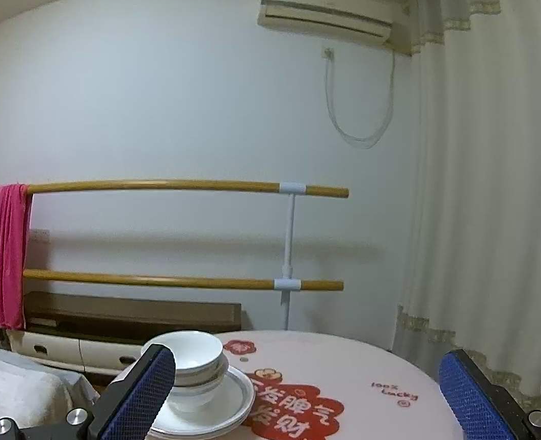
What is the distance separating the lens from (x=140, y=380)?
0.292 ft

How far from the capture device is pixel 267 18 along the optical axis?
5.044 ft

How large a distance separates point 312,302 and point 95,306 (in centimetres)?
124.2

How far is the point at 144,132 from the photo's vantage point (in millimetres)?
1609

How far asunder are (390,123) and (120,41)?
172.0 centimetres

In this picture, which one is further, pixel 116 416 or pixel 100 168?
pixel 100 168

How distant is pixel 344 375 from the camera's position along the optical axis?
0.579 meters

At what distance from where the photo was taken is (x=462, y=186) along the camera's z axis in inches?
47.06

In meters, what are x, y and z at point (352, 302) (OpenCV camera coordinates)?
(0.494, 0.498, 1.823)

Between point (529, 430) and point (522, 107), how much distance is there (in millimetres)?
1171

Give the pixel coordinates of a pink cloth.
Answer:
[8, 253]

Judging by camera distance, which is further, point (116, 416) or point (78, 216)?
point (78, 216)

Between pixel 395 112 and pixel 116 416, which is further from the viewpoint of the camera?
pixel 395 112

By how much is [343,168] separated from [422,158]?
45.5cm

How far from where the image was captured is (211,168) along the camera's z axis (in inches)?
65.49

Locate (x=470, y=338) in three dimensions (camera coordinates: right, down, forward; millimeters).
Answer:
(829, 483, 1048)

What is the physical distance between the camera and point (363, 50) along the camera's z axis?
1.648 metres

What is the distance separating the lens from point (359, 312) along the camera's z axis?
1.835 metres

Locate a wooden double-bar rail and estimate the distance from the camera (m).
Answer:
(182, 185), 1.384 m
